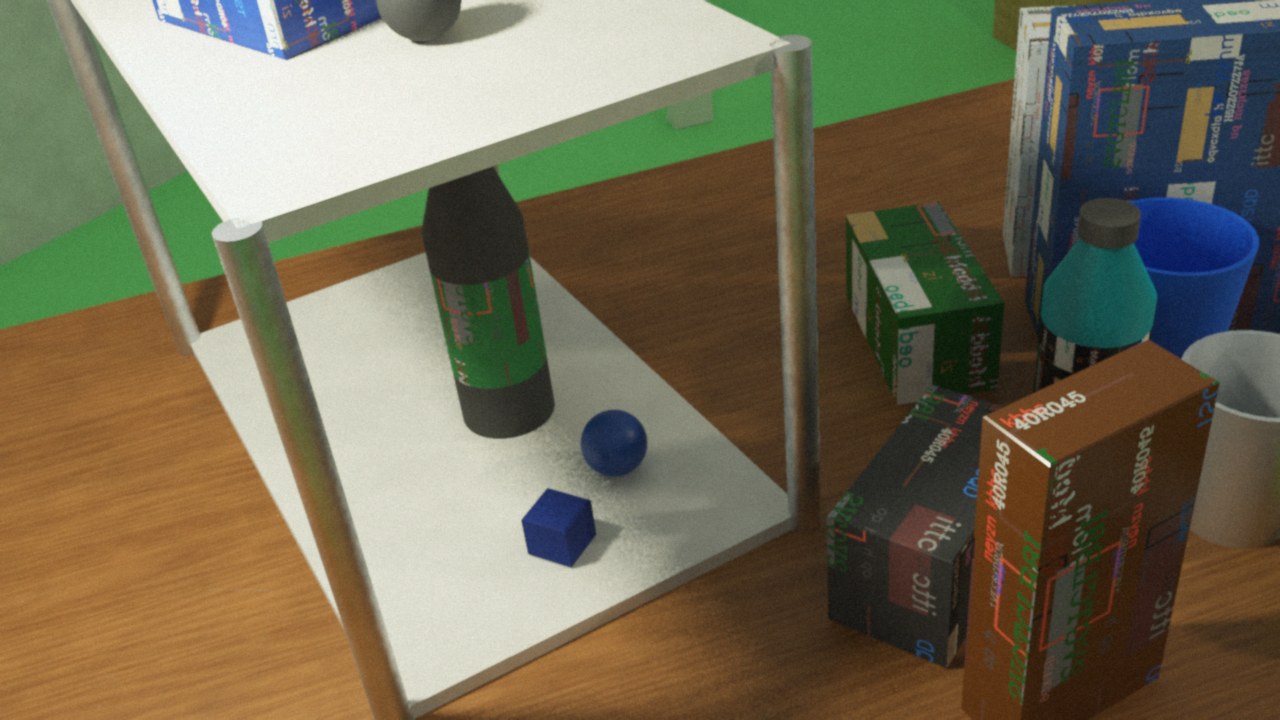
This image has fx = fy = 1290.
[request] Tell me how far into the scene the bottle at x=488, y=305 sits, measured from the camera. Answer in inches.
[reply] Approx. 29.6 inches
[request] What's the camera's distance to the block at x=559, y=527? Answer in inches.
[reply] Approx. 27.5 inches
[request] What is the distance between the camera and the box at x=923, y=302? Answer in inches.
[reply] Approx. 31.0 inches
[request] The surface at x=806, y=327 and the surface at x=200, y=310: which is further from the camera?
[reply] The surface at x=200, y=310
